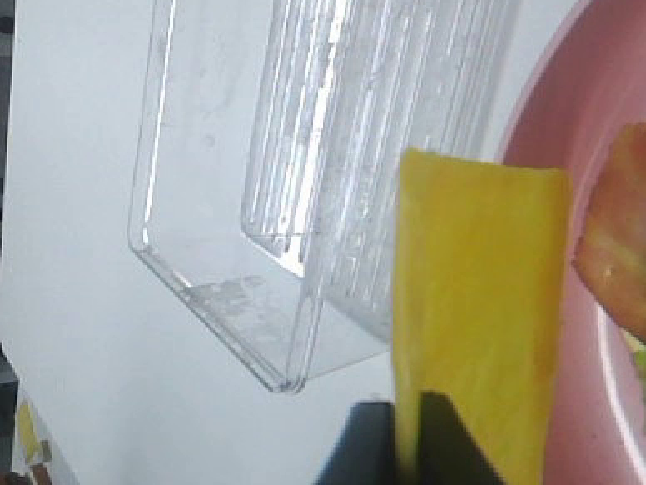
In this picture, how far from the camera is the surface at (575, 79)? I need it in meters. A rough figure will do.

0.20

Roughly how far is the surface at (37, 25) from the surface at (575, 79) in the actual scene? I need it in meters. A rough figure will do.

0.48

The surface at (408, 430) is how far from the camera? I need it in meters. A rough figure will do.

0.10

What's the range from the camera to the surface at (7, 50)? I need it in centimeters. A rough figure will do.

221

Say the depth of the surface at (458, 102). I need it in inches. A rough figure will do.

11

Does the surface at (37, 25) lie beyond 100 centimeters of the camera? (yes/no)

No.

